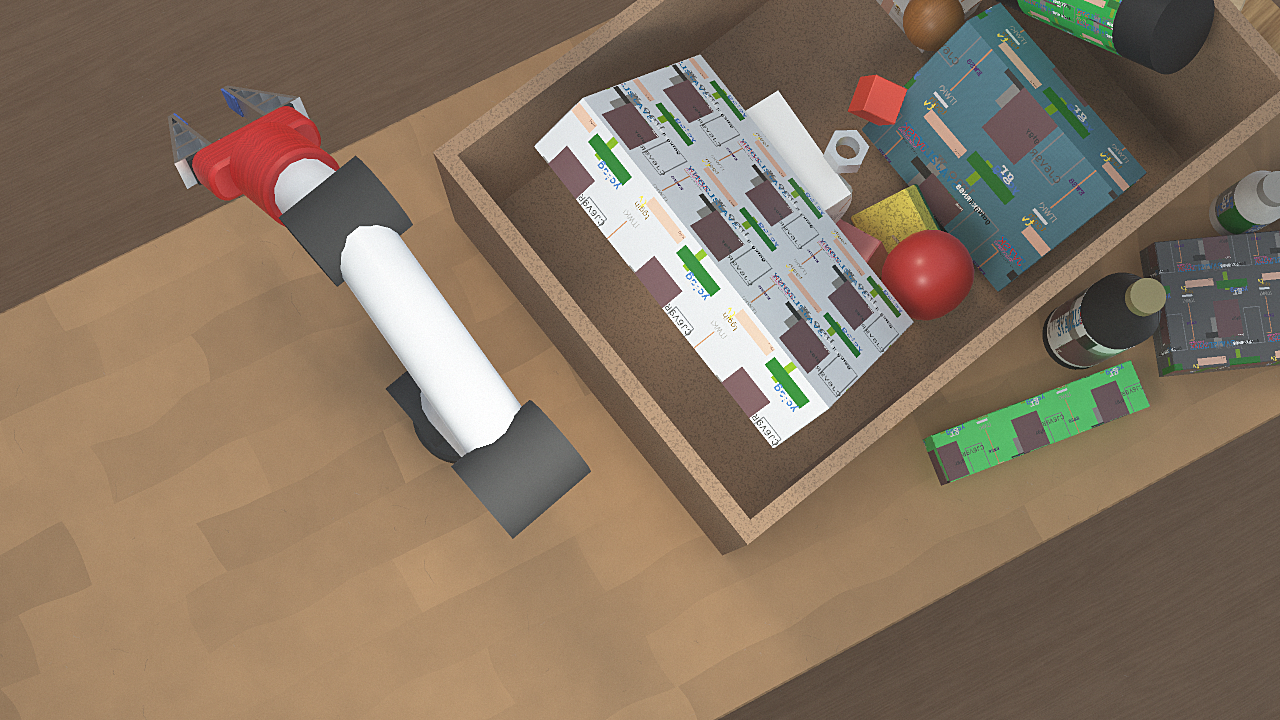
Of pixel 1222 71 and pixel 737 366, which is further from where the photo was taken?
pixel 1222 71

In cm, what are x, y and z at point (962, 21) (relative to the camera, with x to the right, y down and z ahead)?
(29.7, -31.2, 143.3)

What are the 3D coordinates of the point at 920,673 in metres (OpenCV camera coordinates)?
(0.364, 0.407, 2.015)

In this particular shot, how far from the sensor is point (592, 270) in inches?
57.35

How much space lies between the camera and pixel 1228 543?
2.06 m

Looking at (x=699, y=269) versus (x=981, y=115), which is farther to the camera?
(x=981, y=115)

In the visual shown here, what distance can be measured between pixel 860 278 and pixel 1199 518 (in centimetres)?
99.5

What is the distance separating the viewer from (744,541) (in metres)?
1.21

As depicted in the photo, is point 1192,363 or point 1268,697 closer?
point 1192,363

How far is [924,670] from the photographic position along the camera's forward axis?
2.02 m

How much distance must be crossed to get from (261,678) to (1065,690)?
3.607 ft

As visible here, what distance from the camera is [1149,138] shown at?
4.916 ft

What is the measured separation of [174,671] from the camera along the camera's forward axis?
1.39 m

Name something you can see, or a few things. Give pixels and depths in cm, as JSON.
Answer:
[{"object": "ball", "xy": [932, 22], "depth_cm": 142.1}, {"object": "box", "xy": [727, 241], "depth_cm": 116.7}]

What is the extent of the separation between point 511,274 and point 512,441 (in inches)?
14.60

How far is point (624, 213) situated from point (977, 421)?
44.3cm

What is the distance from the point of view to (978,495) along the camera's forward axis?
56.77 inches

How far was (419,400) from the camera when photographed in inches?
47.94
